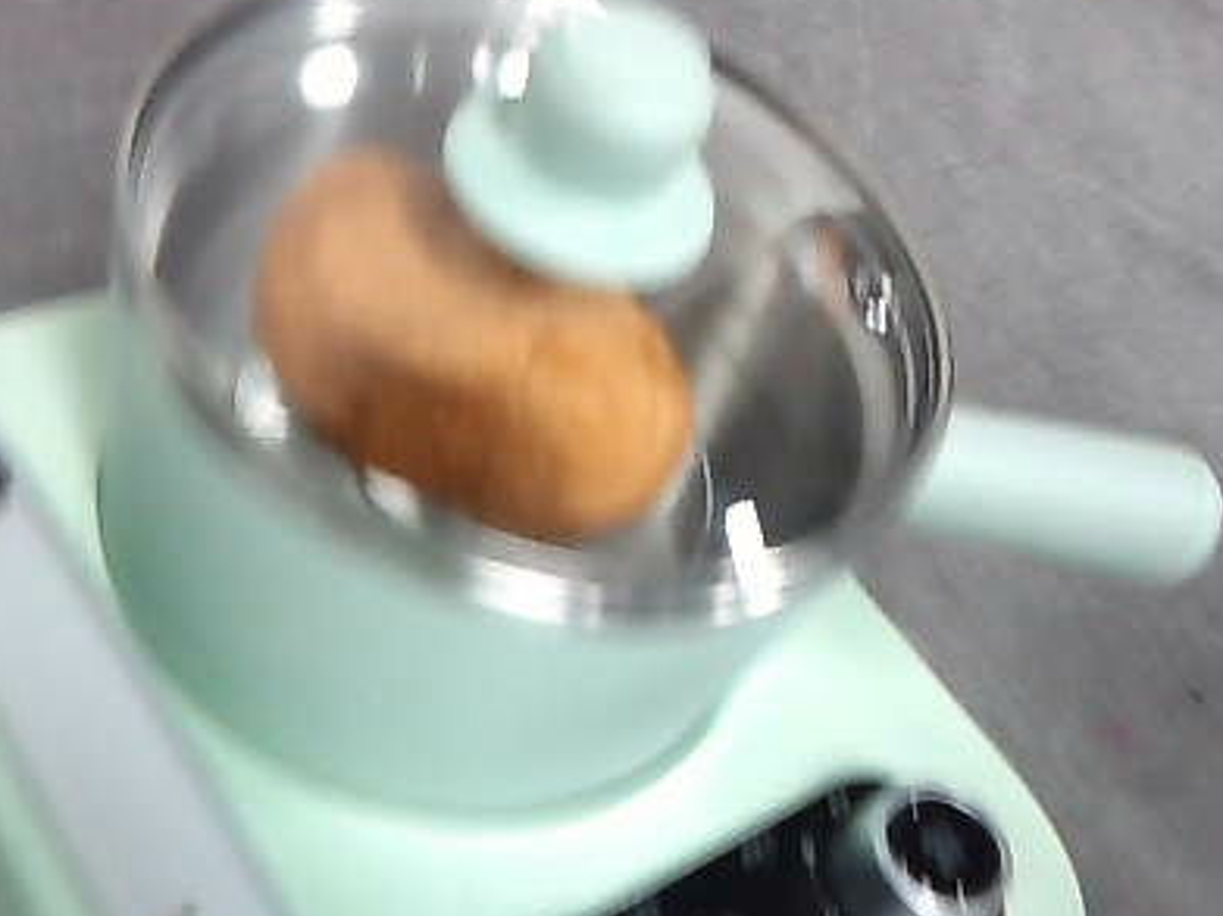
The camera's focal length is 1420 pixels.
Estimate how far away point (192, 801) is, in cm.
20.5
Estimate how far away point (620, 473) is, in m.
0.271
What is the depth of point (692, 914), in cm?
29.4
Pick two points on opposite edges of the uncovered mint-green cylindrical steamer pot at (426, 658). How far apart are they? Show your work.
Real size ≈ 17.1 cm
Opposite edges: (297, 765), (824, 146)
Size in the image = √((824 - 297)² + (765 - 146)²) = 813 px
